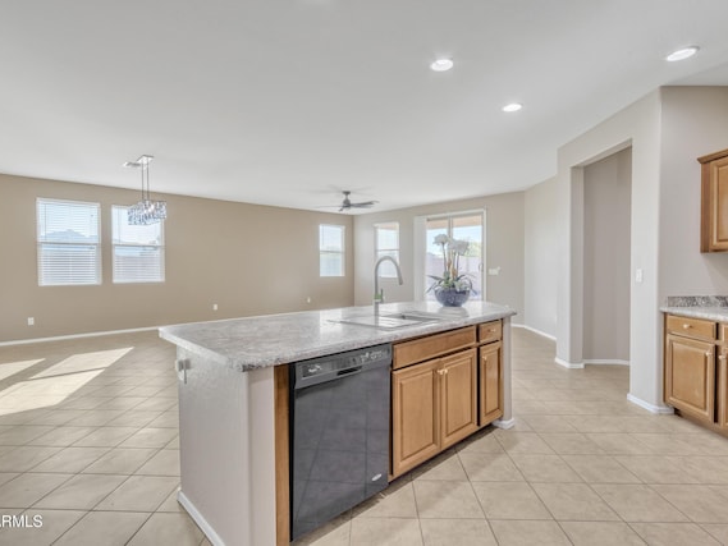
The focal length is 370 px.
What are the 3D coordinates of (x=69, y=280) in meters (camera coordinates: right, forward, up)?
(-4.95, 6.21, -0.13)

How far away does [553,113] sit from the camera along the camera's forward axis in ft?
11.7

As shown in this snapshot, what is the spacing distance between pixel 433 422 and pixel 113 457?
209 cm

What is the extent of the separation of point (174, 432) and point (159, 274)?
5.21m

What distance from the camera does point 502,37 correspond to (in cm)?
236

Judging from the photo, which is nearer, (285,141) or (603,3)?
(603,3)

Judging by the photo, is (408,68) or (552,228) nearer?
(408,68)

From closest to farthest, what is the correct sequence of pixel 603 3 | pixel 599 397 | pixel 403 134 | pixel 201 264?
pixel 603 3
pixel 599 397
pixel 403 134
pixel 201 264

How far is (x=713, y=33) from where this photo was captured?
2364 mm

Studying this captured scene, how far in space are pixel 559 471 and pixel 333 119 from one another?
11.2 ft

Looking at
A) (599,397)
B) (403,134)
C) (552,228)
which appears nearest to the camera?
(599,397)

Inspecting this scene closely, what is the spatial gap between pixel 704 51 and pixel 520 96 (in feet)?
3.86

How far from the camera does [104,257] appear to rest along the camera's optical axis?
649 cm

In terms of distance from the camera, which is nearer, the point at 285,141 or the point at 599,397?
the point at 599,397

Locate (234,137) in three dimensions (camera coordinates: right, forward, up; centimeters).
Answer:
(-145, 415, 152)

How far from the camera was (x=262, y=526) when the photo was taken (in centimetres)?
143

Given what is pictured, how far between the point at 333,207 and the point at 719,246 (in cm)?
658

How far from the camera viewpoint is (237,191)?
7076 mm

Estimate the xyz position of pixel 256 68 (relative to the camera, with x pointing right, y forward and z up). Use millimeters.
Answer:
(-790, 2723, 1507)

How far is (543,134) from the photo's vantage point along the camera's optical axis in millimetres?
4157

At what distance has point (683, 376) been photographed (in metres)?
2.91

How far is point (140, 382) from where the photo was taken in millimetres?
3936

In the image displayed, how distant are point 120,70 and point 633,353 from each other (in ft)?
15.9
